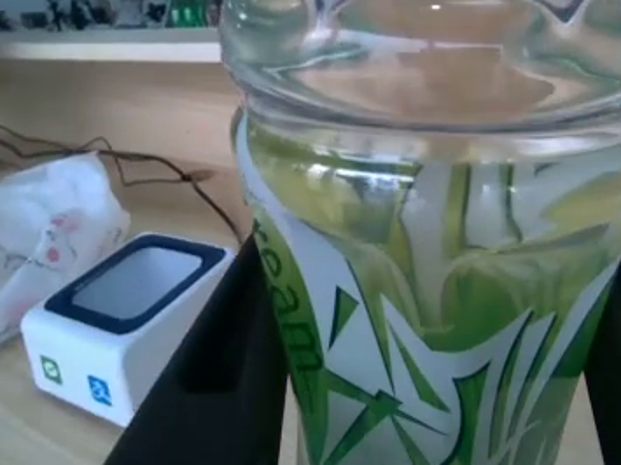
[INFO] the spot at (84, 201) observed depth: 58.8cm
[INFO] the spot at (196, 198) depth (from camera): 65.5cm
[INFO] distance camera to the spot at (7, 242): 57.3cm
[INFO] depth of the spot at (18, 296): 45.5cm
